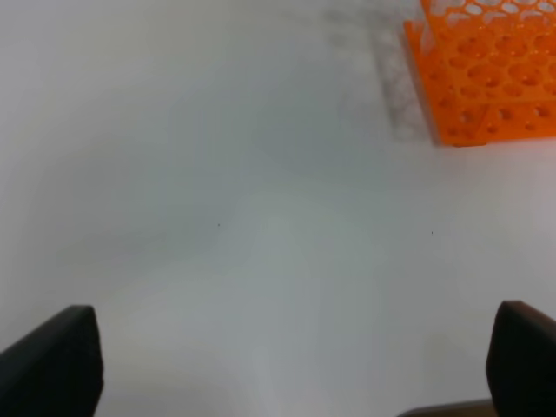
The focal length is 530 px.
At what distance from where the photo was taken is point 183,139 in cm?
48.1

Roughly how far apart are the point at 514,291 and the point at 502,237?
48mm

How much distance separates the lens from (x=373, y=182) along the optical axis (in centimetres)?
46.2

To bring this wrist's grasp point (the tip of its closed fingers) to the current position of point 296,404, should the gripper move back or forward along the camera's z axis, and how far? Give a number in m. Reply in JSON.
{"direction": "forward", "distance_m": 0.226}

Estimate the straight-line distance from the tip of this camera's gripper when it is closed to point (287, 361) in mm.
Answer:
253

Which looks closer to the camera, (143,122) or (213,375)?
(213,375)

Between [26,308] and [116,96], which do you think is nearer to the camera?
[26,308]

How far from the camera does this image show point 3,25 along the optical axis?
563 mm

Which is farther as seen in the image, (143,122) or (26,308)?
(143,122)

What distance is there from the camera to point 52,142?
471mm

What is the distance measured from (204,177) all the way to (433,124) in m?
0.224

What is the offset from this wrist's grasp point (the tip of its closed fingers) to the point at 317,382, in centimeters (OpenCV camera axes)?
(2.0, 8.6, 23.5)

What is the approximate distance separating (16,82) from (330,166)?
0.313 metres

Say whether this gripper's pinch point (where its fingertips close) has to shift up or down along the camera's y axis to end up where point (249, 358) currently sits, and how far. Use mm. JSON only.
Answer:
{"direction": "down", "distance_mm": 72}

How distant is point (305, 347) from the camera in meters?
0.372

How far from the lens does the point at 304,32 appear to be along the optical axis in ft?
1.906

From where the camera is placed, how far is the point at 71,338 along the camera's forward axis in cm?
10.3

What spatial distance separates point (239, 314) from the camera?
385 millimetres

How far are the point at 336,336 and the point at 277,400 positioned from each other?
6.2cm

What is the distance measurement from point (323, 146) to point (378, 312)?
0.549ft

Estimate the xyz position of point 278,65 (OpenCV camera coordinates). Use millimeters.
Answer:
(-5, -151, 547)

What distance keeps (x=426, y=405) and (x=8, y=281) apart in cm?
31.0

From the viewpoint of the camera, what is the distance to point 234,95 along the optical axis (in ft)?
1.703

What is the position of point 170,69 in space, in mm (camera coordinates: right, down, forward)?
(-113, -143, 535)

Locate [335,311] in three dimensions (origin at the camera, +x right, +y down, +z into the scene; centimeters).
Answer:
(3.9, 7.4, 38.9)
